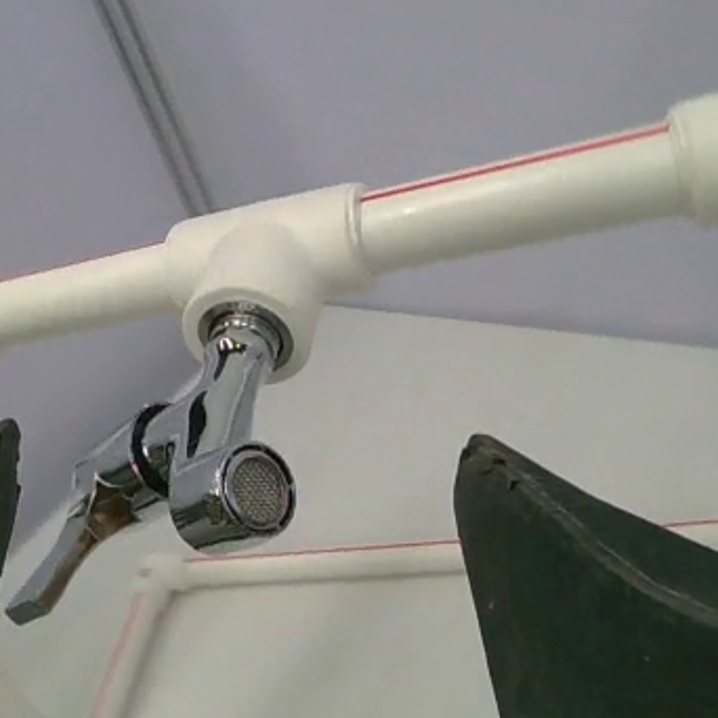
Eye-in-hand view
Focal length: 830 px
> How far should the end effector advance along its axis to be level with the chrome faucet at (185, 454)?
2.7 centimetres.
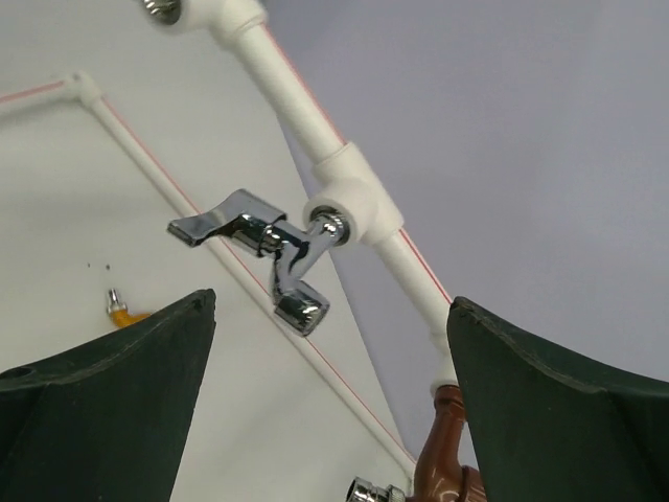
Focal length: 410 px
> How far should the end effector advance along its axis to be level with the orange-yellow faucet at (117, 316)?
16.7 centimetres.
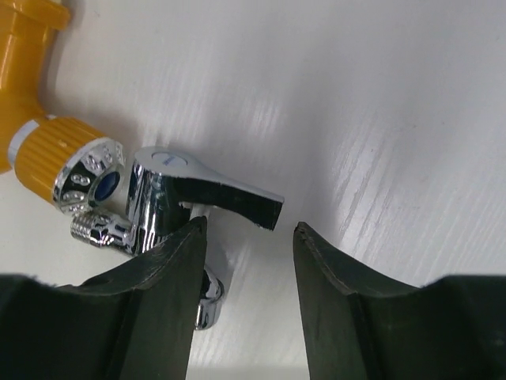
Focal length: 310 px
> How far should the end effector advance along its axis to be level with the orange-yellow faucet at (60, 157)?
0.5 centimetres.
